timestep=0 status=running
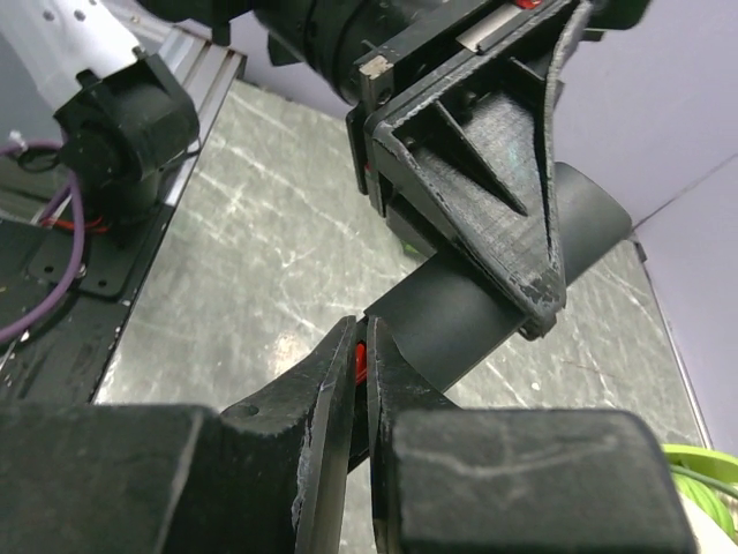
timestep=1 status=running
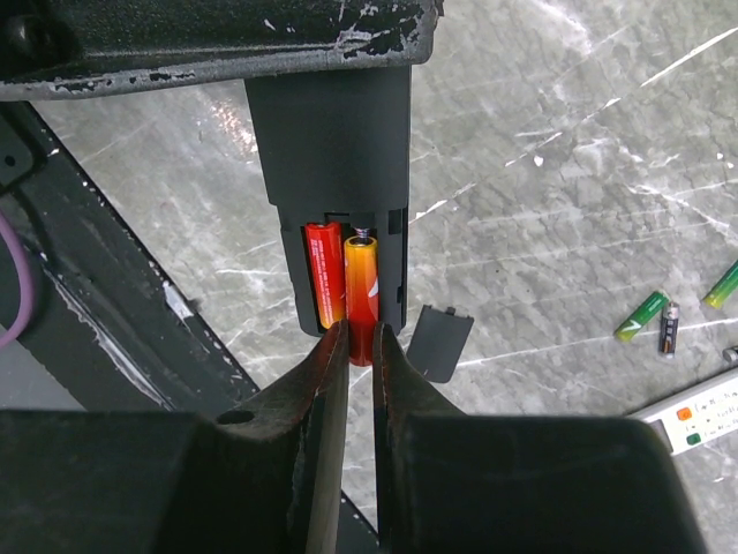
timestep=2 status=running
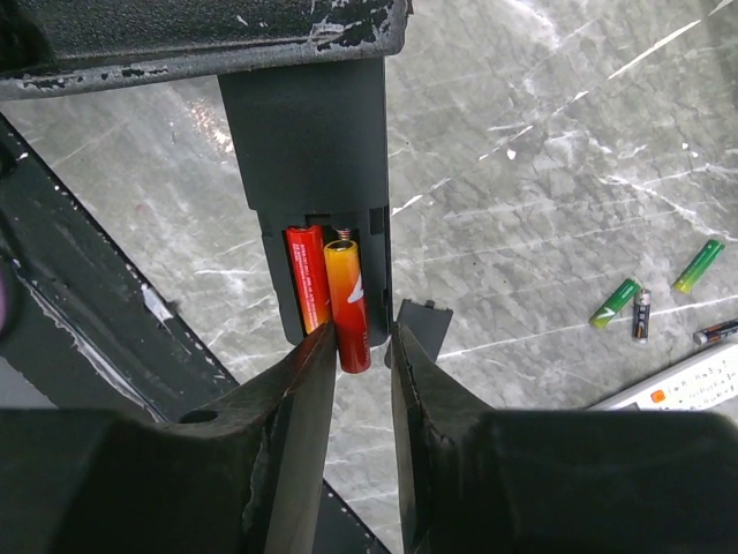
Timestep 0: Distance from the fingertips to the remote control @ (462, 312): 3.4 cm.
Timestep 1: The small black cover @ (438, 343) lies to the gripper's right.
